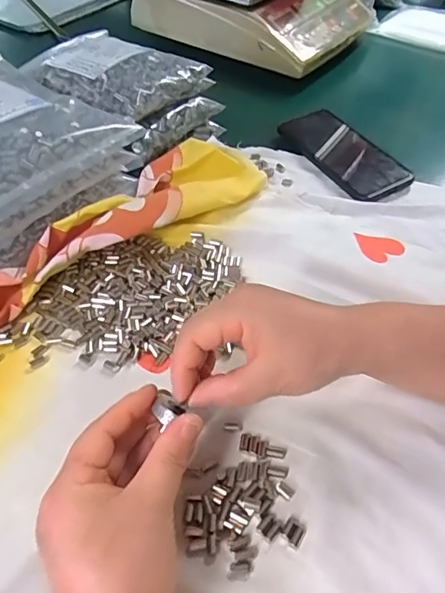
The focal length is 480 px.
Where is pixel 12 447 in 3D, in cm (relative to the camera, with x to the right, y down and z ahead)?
(-13.7, 9.7, 33.3)

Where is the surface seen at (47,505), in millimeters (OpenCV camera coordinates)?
(-84, 98, 246)

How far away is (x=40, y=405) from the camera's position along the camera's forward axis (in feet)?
1.15

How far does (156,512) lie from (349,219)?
331mm

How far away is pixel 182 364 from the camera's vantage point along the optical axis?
28.0cm

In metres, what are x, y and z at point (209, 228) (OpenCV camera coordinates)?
(-0.012, -0.066, 0.453)

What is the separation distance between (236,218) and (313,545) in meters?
0.28

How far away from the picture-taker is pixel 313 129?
55.7cm

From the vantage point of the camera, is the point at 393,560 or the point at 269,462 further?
the point at 269,462

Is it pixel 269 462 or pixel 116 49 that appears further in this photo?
pixel 116 49

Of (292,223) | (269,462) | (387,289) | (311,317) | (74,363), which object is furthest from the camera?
(292,223)

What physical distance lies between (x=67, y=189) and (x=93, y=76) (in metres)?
0.14

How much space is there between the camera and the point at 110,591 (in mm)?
225

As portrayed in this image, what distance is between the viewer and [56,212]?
0.42 metres

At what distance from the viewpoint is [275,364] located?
0.28m

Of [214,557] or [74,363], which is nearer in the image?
[214,557]

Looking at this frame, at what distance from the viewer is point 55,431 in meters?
0.34

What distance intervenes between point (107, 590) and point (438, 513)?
19.6 cm

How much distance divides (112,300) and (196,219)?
0.12 m

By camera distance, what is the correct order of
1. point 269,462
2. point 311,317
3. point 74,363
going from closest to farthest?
point 311,317, point 269,462, point 74,363

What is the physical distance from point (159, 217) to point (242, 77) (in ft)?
1.28

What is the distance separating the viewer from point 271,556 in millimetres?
291

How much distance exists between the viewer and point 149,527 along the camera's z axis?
242 mm
